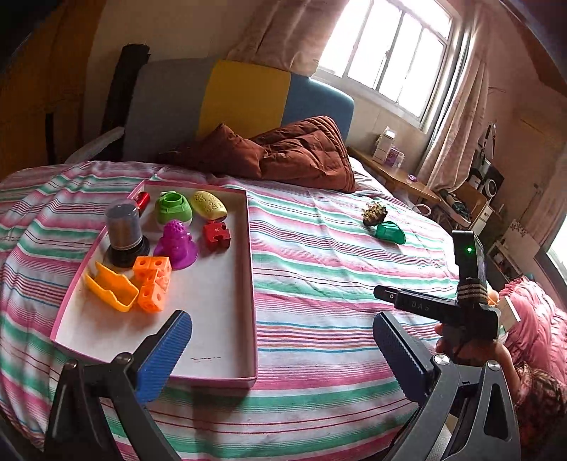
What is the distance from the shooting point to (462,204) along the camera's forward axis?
1406 millimetres

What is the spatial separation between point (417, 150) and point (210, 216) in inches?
73.52

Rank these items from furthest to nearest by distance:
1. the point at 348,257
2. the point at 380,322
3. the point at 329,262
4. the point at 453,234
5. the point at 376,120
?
the point at 376,120 → the point at 348,257 → the point at 329,262 → the point at 453,234 → the point at 380,322

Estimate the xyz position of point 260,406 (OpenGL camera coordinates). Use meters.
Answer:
(-0.017, -0.130, -0.145)

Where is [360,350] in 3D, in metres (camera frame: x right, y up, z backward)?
(0.088, -0.114, -0.213)

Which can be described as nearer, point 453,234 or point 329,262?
point 453,234

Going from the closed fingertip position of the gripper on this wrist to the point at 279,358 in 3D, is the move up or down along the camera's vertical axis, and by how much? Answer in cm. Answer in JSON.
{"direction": "down", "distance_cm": 6.8}

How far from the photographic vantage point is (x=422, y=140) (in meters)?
1.390

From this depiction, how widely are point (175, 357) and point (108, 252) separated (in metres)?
0.213

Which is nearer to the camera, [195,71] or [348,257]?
[348,257]

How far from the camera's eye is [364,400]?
16.5 centimetres

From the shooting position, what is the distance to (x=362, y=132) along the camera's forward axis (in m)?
1.293

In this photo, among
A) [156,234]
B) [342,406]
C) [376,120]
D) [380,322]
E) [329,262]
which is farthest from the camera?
[376,120]

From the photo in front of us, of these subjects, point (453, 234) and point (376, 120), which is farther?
point (376, 120)

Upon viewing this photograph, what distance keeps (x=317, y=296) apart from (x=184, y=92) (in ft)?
3.286

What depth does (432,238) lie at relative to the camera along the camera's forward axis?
57.6 cm

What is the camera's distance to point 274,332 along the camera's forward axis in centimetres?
20.8

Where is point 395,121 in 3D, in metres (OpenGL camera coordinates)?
(0.858, 0.952, -1.276)

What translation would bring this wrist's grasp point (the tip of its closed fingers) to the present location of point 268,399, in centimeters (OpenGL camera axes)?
(-1.1, -9.3, -2.1)

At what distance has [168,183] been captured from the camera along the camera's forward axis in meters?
0.321

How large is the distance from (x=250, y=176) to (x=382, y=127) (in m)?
1.362

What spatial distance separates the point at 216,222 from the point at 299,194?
0.252 metres

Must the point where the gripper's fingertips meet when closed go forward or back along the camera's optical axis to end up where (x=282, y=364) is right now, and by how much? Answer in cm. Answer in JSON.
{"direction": "forward", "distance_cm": 5.1}

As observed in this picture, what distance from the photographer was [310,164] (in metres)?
0.509

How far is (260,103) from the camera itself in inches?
32.60

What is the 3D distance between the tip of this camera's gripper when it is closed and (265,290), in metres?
0.119

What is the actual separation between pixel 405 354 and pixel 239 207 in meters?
0.325
